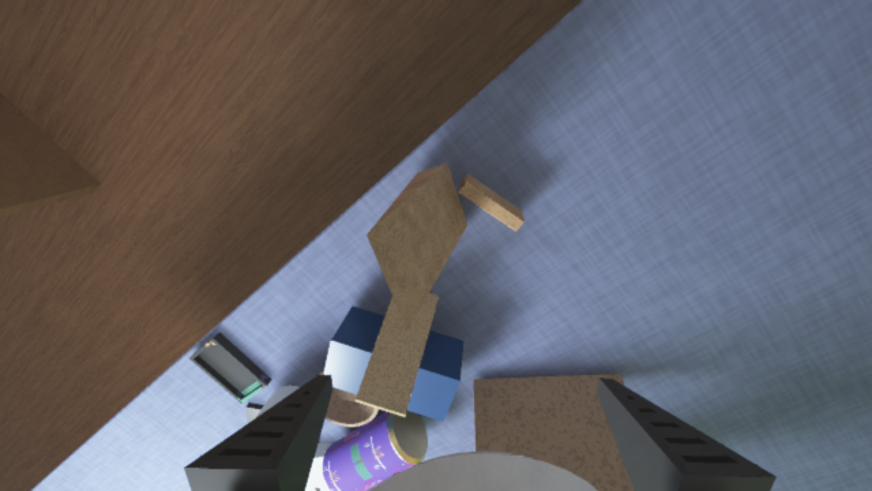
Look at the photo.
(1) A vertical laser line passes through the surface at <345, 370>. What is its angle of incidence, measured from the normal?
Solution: 0 deg
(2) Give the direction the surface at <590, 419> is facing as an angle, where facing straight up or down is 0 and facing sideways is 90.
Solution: 60 deg
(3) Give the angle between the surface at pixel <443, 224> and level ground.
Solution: 80 deg
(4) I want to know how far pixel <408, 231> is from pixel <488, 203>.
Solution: 9.9 centimetres
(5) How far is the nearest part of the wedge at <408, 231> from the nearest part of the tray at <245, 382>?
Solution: 29.6 centimetres
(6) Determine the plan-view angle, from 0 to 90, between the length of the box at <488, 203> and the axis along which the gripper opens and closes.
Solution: 32 deg
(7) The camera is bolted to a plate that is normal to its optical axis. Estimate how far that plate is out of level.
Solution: 24 deg
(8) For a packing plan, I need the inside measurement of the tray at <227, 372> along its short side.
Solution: 4.5 centimetres
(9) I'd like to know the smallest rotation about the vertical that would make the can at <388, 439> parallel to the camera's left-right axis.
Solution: 41 deg
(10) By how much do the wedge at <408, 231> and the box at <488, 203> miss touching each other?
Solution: 0.6 centimetres
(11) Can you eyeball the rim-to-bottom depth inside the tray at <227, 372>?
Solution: 0.8 centimetres
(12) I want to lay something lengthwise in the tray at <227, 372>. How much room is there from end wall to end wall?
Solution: 7.9 centimetres
